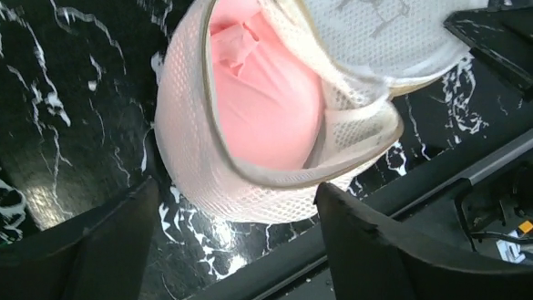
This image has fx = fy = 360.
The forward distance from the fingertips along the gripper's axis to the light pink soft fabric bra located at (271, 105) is 0.11 meters.
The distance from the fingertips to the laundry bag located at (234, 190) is 0.05 meters.
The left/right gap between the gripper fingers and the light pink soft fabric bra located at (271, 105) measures 0.02 meters right.
